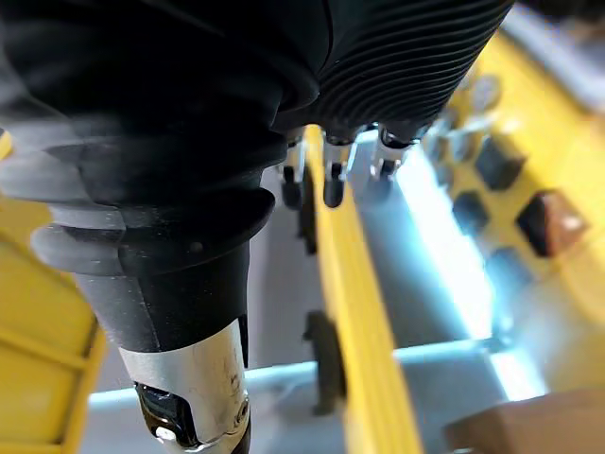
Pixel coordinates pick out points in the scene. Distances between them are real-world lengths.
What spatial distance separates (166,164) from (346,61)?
53 millimetres

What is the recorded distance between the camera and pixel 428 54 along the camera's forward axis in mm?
71

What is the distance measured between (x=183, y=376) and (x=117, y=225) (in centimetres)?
4.8

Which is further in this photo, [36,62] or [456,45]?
[456,45]

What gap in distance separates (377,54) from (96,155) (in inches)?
2.60

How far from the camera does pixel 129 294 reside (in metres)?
0.063

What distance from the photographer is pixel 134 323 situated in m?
0.068

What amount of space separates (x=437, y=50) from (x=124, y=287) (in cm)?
9.2

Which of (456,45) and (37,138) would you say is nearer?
(37,138)

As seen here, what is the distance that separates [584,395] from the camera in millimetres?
466

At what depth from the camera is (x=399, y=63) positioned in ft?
0.242

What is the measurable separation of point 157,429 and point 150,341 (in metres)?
0.040

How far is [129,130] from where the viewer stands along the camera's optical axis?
46 millimetres

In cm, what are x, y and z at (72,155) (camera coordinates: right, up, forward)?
(-3.6, 1.4, 4.6)

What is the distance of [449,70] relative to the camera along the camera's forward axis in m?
0.078

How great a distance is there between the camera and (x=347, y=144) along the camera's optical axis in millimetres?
146

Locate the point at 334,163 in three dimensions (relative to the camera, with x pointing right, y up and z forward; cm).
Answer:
(2.3, 4.3, 16.3)

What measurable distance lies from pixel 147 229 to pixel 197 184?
1.3cm

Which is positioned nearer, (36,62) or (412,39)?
(36,62)

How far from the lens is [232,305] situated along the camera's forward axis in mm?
77

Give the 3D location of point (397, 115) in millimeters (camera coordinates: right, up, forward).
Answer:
(36, 42, 99)
